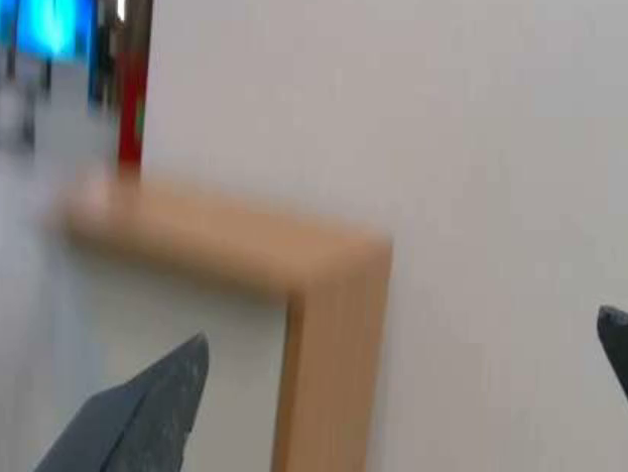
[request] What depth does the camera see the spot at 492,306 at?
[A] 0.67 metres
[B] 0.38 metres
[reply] [A]
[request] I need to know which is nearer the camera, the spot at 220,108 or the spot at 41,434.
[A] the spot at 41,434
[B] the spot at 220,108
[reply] [A]
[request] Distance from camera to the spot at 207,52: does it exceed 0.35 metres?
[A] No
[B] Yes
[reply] [B]
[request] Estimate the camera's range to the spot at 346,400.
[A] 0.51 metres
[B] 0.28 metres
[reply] [A]
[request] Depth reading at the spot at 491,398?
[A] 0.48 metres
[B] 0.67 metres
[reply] [B]
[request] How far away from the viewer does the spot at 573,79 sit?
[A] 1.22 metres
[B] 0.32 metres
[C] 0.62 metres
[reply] [C]
